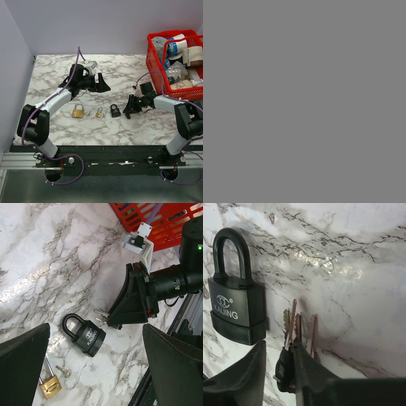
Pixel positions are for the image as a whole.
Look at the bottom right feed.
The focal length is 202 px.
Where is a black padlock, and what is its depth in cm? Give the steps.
Position in the image: (235, 309)
Endpoints: (231, 229), (241, 343)
Size in the image = √((241 - 231)² + (343 - 229)²) = 114 px
True size ≈ 8.9 cm
Depth = focal length × true size / size in the image = 202 × 8.9 / 114 = 15.8 cm
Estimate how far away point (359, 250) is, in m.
0.11
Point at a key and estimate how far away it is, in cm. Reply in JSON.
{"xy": [287, 363], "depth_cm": 14.8}
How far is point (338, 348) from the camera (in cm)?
14.2
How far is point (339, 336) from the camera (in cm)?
13.8
